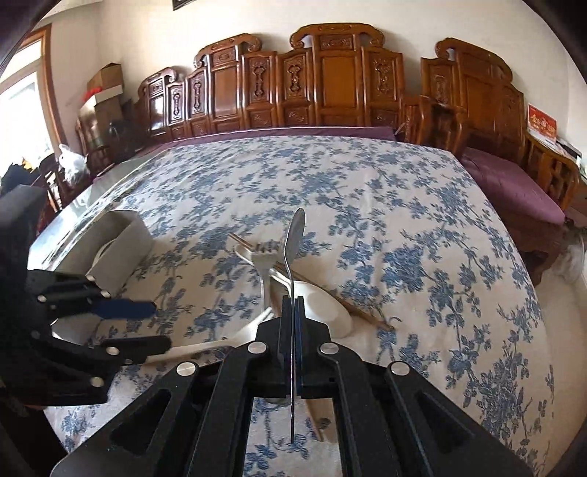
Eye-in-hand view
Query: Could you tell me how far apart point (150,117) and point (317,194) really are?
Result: Approximately 1910 millimeters.
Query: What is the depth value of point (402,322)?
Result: Approximately 171 millimeters.
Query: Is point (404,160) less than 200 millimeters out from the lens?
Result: No.
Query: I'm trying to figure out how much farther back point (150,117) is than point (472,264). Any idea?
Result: Approximately 1187 millimeters.
